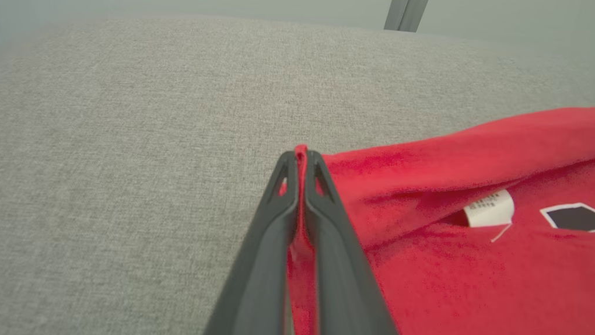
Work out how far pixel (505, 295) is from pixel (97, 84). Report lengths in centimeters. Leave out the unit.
28.0
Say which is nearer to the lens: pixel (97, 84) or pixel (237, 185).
pixel (237, 185)
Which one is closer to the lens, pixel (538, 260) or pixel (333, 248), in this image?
pixel (333, 248)
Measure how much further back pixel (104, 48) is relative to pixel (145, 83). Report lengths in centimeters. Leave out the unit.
3.4
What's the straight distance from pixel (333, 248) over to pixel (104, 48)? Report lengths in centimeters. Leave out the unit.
28.0
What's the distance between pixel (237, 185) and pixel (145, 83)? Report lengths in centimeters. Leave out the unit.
12.2
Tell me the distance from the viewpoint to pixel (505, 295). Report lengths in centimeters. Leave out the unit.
12.6
